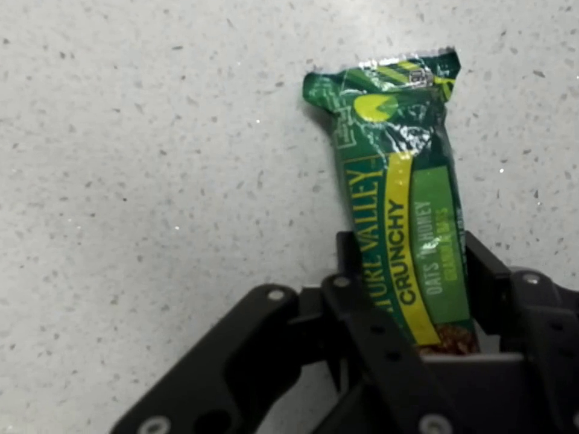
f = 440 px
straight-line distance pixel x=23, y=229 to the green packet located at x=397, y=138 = 6 inches.
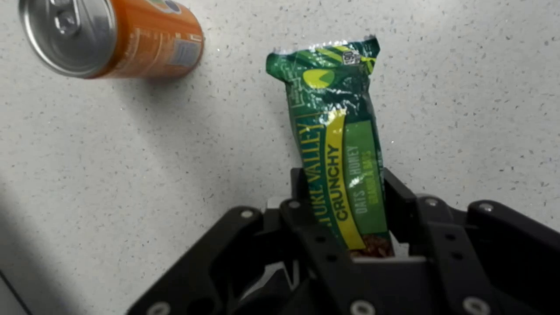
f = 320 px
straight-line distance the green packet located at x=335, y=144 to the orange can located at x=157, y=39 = 5 inches.
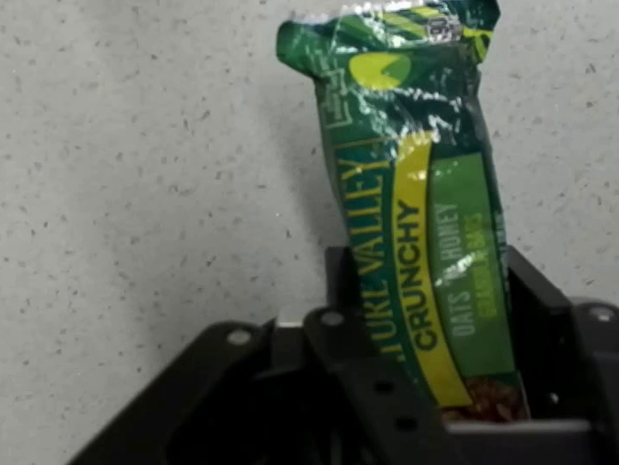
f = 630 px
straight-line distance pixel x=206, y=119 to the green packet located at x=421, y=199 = 5 inches.
